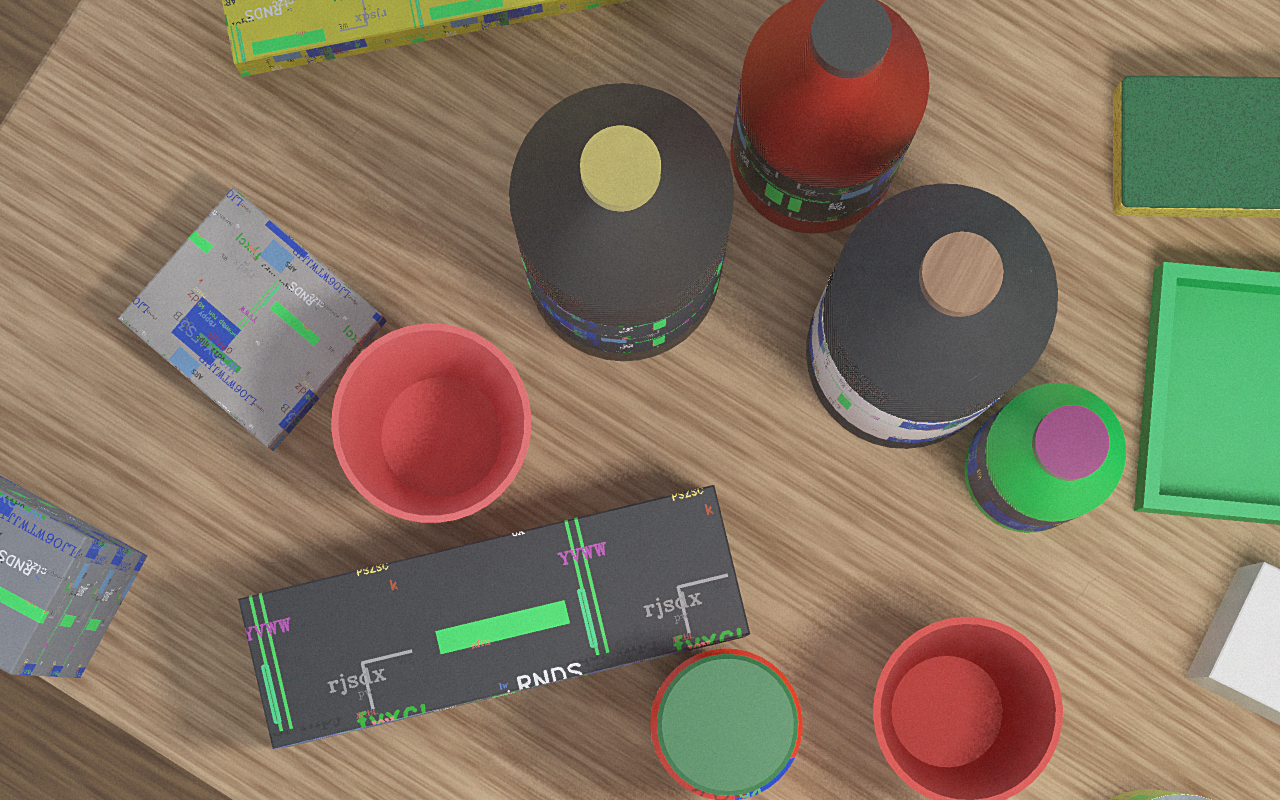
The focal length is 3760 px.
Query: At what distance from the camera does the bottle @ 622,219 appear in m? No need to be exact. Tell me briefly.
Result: Roughly 1.4 m from the viewpoint.
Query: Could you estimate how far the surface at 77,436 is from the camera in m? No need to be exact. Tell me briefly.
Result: 1.7 m, roughly.
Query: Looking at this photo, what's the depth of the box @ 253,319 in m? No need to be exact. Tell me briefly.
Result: About 1.7 m from the camera.
